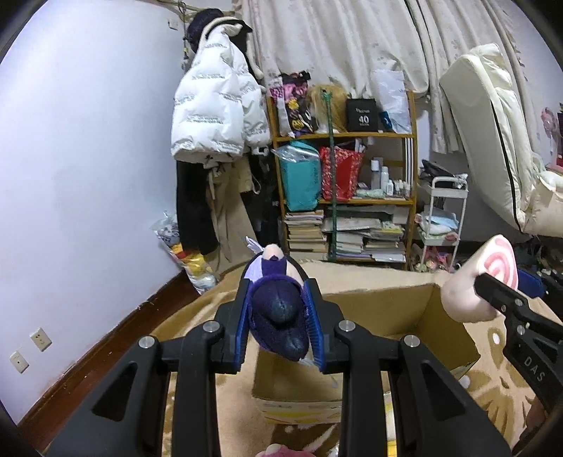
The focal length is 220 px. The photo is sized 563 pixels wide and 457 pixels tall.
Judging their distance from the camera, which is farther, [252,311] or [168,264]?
[168,264]

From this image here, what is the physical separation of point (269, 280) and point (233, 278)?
498 millimetres

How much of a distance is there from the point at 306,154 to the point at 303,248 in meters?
0.499

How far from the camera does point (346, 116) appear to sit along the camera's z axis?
90.3 centimetres

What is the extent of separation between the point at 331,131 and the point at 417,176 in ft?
1.502

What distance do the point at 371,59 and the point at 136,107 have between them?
4.146 ft

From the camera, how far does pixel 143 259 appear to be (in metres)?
0.974

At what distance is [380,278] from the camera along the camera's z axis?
0.459 m

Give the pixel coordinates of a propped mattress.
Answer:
(493, 141)

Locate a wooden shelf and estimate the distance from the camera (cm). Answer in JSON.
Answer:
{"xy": [348, 202], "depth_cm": 101.4}

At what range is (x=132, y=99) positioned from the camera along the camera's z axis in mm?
793

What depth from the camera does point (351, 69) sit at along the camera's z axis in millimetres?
858

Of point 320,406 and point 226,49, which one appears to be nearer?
point 320,406

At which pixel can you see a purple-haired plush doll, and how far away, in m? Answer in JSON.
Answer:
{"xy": [278, 309], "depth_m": 0.092}

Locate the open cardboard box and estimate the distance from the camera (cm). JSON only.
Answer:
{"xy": [450, 330], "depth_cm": 19.1}

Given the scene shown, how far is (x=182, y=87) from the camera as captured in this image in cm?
65.8

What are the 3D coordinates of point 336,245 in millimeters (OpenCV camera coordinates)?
(306, 86, 1115)

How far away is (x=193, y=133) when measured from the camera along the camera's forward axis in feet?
2.131

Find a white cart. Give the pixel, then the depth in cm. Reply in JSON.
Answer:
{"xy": [443, 225], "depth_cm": 78.0}

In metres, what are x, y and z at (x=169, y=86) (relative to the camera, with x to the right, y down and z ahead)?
(-0.663, -0.872, 0.984)

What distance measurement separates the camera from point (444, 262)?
102.2 cm
